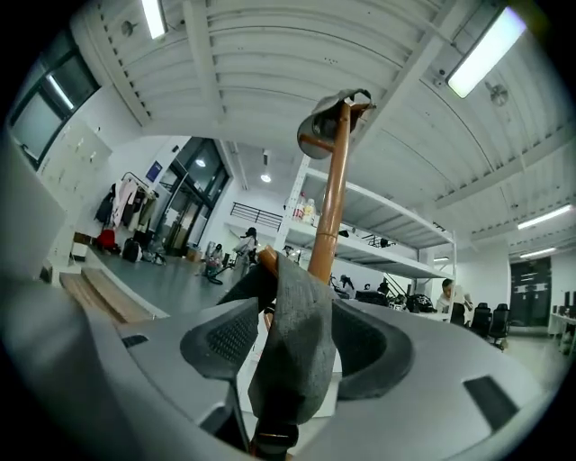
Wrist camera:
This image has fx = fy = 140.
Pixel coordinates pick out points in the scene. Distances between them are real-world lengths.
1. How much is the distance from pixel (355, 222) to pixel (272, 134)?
1.5 m
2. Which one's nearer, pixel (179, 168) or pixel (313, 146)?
pixel (313, 146)
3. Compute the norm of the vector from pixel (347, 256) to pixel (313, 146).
1.1 m
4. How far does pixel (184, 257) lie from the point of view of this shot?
4.4 m
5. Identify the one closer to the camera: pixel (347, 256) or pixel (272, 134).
pixel (347, 256)
